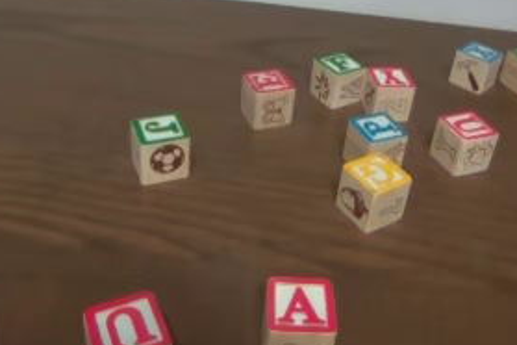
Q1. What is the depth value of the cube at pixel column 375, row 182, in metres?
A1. About 0.343 metres.

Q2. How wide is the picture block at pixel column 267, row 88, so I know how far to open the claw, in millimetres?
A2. About 37 millimetres.

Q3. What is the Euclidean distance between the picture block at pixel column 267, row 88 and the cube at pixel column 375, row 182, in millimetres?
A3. About 112 millimetres.

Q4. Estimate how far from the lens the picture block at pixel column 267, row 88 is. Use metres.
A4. About 0.418 metres.

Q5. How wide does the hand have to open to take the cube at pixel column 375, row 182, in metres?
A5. About 0.047 metres.

